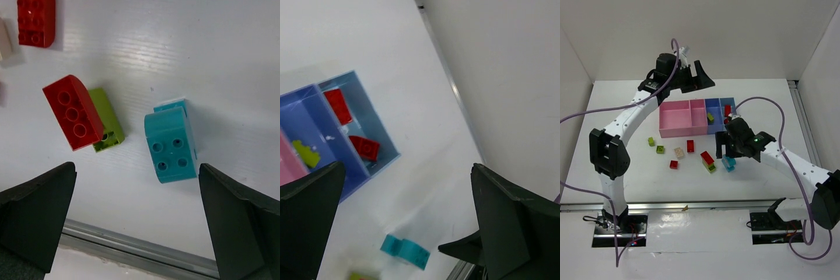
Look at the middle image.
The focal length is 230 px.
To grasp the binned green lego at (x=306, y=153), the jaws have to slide left.
